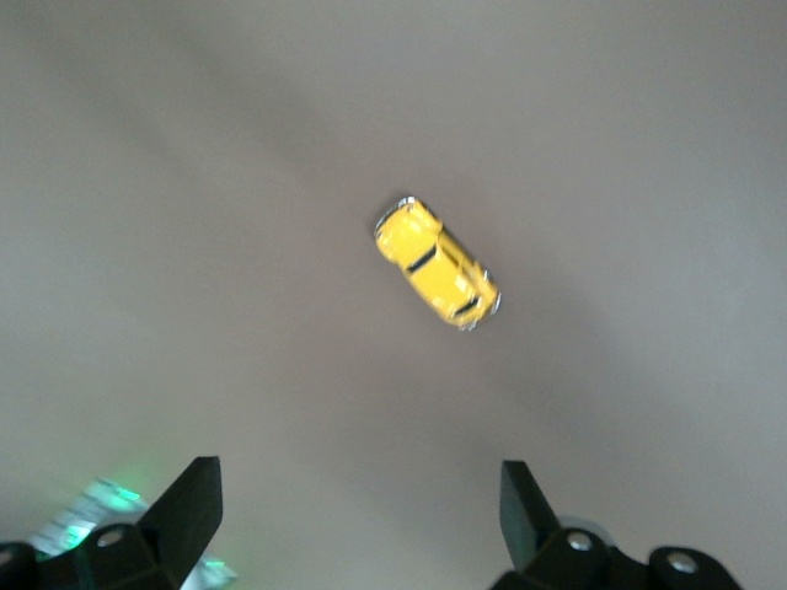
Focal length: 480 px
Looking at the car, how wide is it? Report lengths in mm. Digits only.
47

